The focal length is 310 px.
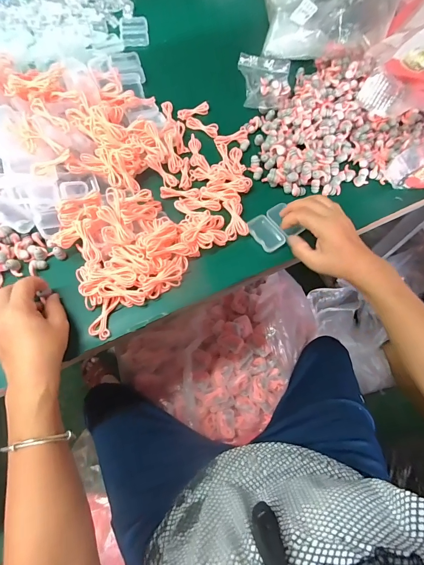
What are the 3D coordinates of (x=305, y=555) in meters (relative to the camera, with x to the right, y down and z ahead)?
(0.074, 0.216, 0.245)

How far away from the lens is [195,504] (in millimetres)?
384

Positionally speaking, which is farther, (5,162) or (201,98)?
(201,98)

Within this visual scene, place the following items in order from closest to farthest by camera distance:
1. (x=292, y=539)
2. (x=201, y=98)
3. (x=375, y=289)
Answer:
(x=292, y=539) → (x=375, y=289) → (x=201, y=98)

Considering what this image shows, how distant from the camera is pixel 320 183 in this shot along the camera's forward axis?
1.584 ft

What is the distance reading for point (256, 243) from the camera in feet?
1.45

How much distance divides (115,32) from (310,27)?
382 millimetres

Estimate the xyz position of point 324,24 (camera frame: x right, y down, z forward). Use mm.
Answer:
(206, -476, 570)

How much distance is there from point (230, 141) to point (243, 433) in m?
0.58

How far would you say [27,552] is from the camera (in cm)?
25.9

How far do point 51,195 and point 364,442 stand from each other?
1.938 feet

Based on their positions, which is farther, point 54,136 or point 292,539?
point 54,136

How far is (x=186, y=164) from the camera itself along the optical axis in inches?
19.13

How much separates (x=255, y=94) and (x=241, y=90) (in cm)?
3.8

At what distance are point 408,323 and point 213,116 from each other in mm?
450

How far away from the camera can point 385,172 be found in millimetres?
487

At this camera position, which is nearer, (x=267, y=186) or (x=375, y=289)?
(x=375, y=289)

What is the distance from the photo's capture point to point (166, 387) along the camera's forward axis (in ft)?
2.17

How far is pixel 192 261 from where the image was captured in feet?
1.39

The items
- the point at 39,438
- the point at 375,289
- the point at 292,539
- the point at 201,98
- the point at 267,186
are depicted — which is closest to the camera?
the point at 292,539

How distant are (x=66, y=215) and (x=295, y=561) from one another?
1.385 feet

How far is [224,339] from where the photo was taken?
0.69 metres

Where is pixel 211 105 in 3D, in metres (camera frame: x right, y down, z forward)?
(0.000, -0.314, 0.551)
